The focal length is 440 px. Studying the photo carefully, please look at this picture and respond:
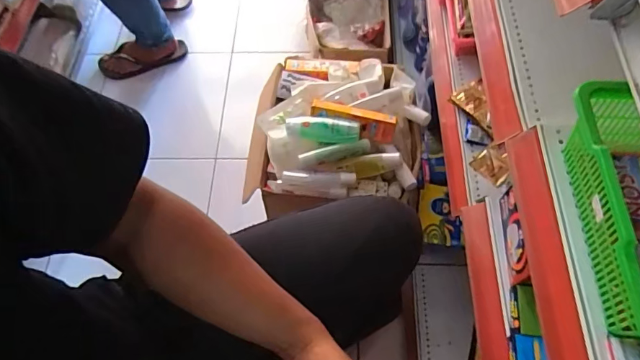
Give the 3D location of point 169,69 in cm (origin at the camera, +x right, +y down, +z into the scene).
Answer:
(-51.8, -38.0, 150.4)

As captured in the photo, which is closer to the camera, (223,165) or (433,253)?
(433,253)

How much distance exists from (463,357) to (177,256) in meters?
0.684

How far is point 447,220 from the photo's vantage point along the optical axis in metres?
0.914

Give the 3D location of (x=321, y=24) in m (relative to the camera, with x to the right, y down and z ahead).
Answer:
(0.003, -0.453, 1.277)

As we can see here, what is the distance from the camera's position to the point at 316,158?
2.655 ft

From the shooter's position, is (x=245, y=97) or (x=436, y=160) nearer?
(x=436, y=160)

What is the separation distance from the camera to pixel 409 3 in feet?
4.020

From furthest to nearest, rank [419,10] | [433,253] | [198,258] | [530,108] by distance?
[419,10], [433,253], [530,108], [198,258]

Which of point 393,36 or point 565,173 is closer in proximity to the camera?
point 565,173

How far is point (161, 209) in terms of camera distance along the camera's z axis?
438 millimetres

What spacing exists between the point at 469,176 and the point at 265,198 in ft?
1.240

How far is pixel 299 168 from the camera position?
32.47 inches

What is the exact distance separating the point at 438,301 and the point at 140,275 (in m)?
0.702

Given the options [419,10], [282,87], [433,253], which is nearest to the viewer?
[282,87]

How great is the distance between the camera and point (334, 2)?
4.480ft

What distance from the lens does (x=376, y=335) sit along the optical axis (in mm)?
998

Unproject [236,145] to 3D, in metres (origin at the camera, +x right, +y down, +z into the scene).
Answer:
(-0.334, -0.140, 1.757)

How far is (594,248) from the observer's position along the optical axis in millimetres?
403

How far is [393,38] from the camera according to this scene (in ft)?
4.148

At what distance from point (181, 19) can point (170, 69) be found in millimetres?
180

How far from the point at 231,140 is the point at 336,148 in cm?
102.2

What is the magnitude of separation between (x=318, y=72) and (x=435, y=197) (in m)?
0.366
